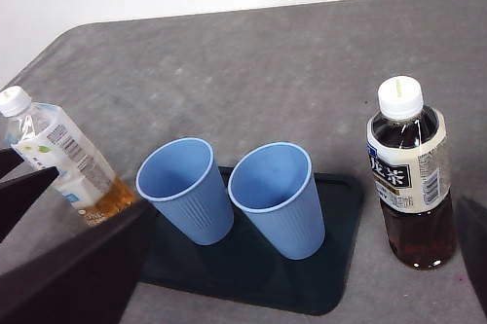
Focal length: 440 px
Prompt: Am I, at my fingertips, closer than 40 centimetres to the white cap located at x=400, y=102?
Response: yep

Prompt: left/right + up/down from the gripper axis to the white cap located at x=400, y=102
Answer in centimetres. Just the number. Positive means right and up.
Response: (6.7, -3.6)

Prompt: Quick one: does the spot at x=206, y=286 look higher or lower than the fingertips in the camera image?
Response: lower

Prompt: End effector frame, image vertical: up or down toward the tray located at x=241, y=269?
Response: down

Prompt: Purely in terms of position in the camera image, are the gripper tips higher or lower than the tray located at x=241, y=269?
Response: higher

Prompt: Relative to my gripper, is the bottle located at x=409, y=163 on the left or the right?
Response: right

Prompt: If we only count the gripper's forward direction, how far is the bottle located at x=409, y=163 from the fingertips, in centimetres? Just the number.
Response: 17.9

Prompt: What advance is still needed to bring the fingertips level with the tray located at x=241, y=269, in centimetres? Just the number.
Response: 27.2

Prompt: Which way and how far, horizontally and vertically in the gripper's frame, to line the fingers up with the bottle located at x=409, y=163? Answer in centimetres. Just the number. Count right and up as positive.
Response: (7.6, -8.3)

